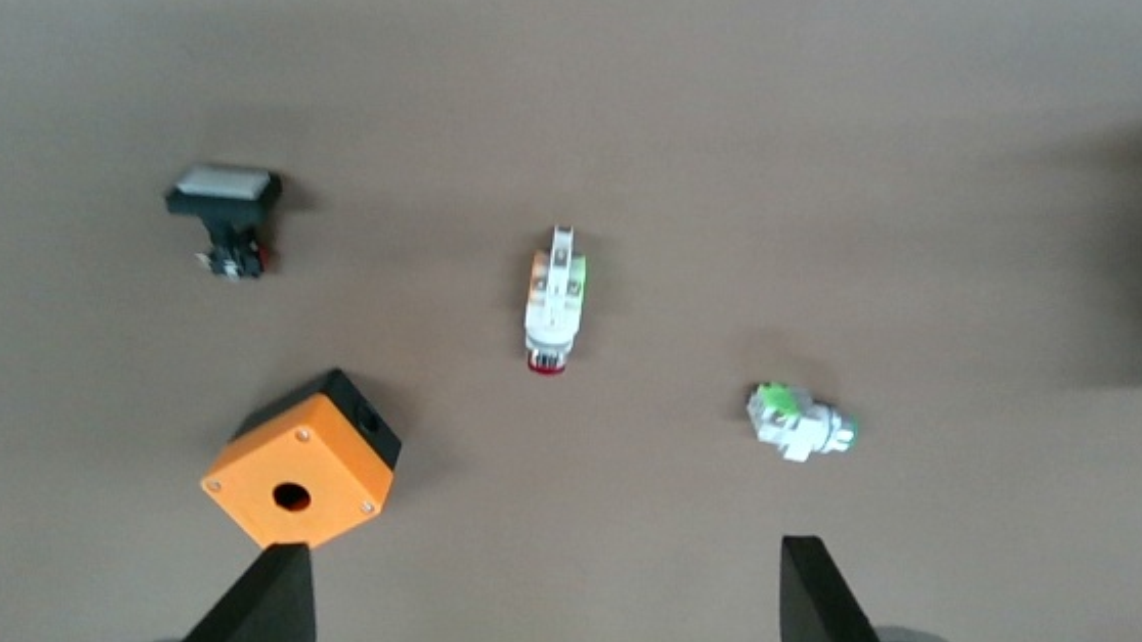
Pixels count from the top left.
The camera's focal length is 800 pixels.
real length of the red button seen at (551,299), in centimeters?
8.4

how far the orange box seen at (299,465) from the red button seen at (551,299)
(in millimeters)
168

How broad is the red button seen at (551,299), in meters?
0.030

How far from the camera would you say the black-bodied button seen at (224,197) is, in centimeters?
41.1

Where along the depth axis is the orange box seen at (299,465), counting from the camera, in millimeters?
438

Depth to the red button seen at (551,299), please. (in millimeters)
436

